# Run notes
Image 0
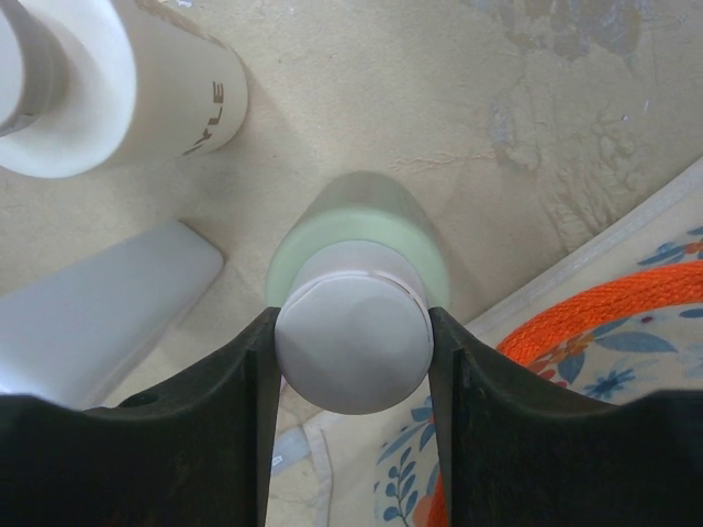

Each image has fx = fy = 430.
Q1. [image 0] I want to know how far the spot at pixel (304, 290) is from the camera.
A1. Somewhere near 12 cm.

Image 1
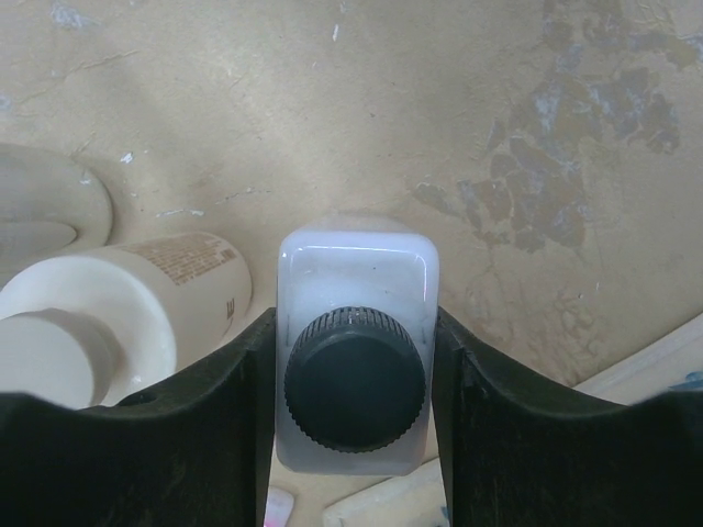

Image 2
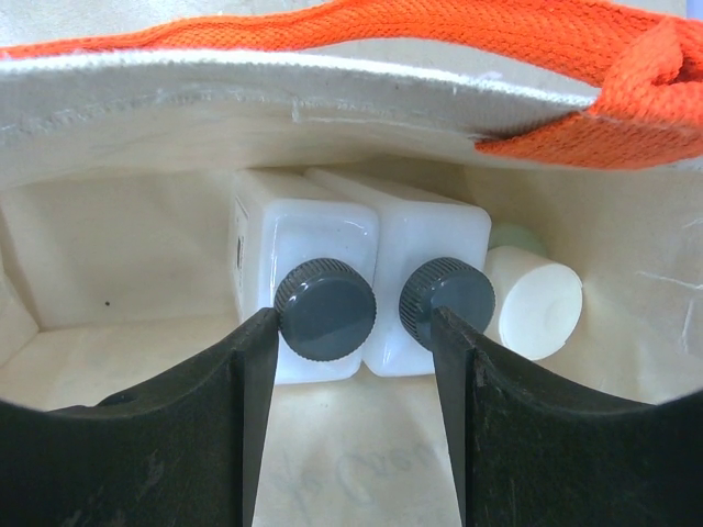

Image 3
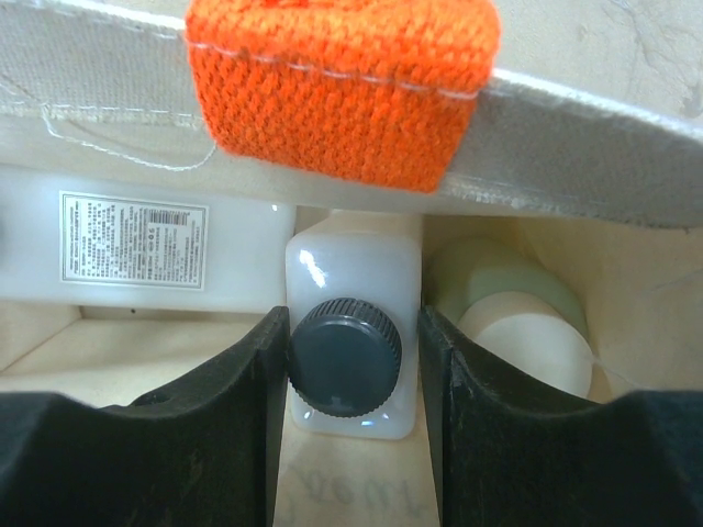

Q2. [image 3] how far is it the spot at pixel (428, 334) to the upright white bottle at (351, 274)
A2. ~3 cm

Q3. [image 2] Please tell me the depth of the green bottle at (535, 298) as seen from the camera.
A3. Maybe 19 cm.

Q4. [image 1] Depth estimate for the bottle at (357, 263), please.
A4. Around 12 cm.

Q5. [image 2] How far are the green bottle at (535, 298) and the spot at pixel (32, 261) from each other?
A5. Estimated: 32 cm.

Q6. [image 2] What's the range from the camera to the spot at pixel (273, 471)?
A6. The camera is 18 cm from the spot at pixel (273, 471).

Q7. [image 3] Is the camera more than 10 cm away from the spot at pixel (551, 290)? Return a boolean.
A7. True

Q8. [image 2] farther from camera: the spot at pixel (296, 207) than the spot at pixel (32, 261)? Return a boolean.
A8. False

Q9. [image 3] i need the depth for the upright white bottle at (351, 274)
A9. About 14 cm from the camera.

